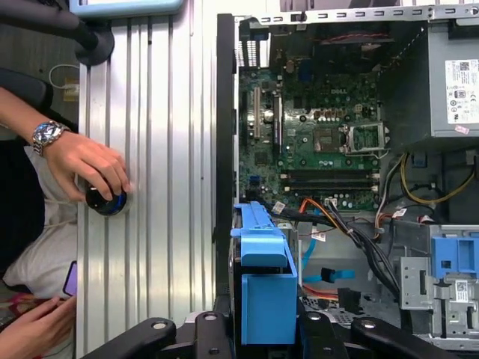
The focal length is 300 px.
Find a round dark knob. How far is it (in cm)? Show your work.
Position in the image: (107, 203)
Edges: (86, 199), (125, 205)
Size in pixels = sqrt((125 - 86)^2 + (205 - 199)^2) = 39 px
True size: about 6.3 cm
Depth = focal length * true size / size in pixels = 300 * 6.3 / 39 = 48.5 cm
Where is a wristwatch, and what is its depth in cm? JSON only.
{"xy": [47, 134], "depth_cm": 51.4}
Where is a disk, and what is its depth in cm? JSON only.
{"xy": [266, 292], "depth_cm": 10.5}
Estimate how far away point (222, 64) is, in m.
0.359
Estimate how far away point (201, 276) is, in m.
0.524
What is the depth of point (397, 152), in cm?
47.2
